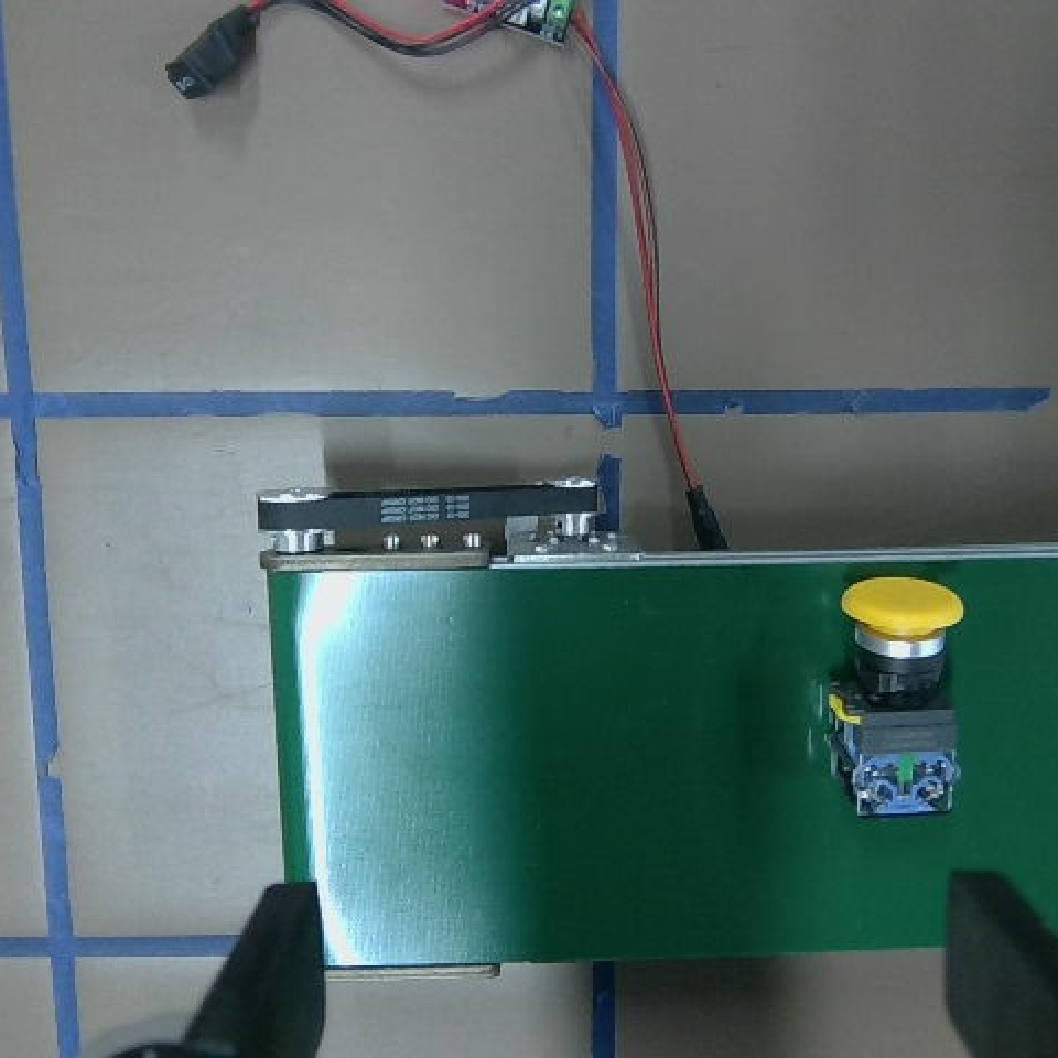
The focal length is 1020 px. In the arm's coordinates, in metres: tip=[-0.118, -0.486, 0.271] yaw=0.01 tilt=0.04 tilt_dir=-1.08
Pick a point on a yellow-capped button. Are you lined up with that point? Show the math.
Yellow-capped button: at (900, 607)
Spot straight below the gripper: (569, 612)
Offset right in the image ≈ 0.111 m
Offset up in the image ≈ 0.004 m
Image right, in the arm's axes = (cos(yaw), sin(yaw)) = (cos(0.01), sin(0.01)) = (1.000, 0.010)
Image up, in the arm's axes = (-sin(yaw), cos(yaw)) = (-0.010, 1.000)
Move = offset right × image right + offset up × image up = 0.111 × (1.000, 0.010) + 0.004 × (-0.010, 1.000) = (0.111, 0.005) m
New position = tip + move = (-0.118, -0.486) + (0.111, 0.005) = (-0.007, -0.481) m
Length of the move = √(0.111² + 0.005²) = 0.111 m
Lined up (within 0.02 m)? 0.111 ≥ 0.02, so no
